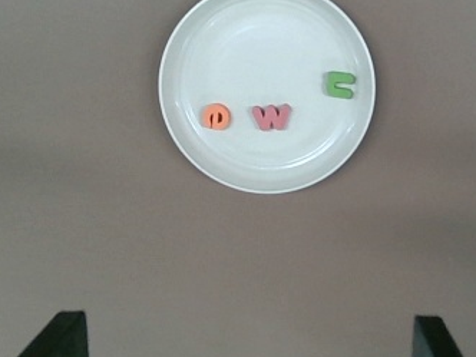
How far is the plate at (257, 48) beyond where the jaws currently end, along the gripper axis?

Around 36.7 centimeters

